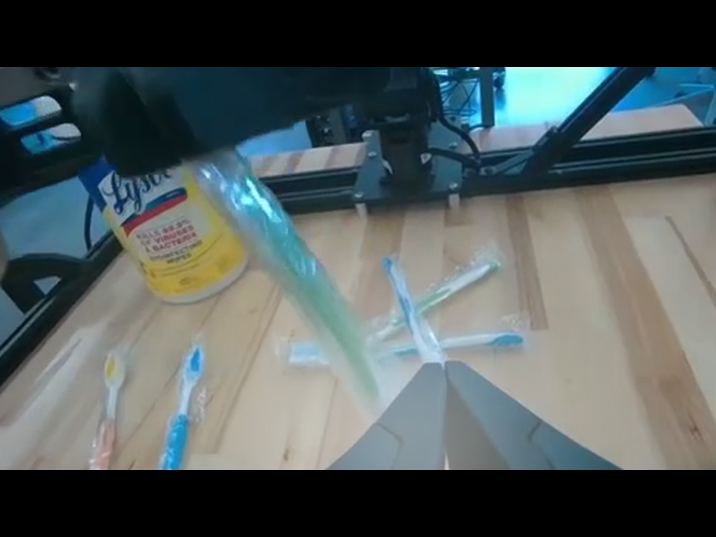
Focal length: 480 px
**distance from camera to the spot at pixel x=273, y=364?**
40.4 cm

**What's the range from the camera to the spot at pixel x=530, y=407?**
31.3 cm

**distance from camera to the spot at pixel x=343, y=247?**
51.9 cm

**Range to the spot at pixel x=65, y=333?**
50.9 cm

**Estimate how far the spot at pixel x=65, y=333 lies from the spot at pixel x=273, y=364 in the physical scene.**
25.0 cm

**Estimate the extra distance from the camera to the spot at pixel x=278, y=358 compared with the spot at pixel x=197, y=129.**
33.6 cm

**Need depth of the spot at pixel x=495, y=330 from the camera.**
37.5 cm

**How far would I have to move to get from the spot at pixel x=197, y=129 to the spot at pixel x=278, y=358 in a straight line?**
35.2 cm

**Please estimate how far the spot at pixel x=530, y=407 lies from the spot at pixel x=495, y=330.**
7.7 cm

